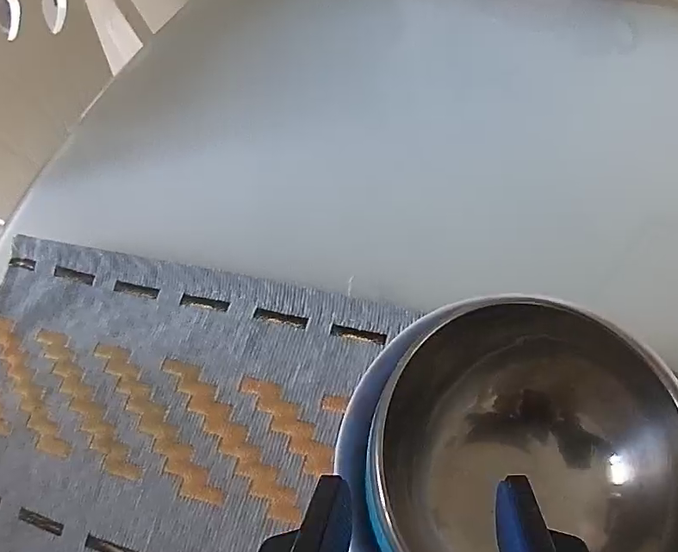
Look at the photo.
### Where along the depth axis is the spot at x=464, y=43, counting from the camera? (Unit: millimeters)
approximately 415 millimeters

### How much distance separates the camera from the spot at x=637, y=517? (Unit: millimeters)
approximately 146 millimeters

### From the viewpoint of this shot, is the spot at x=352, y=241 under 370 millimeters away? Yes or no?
yes

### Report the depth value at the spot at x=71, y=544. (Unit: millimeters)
approximately 192 millimeters

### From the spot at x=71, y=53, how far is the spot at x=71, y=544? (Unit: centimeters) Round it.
approximately 47 centimeters

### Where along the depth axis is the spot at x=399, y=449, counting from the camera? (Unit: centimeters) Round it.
approximately 14 centimeters

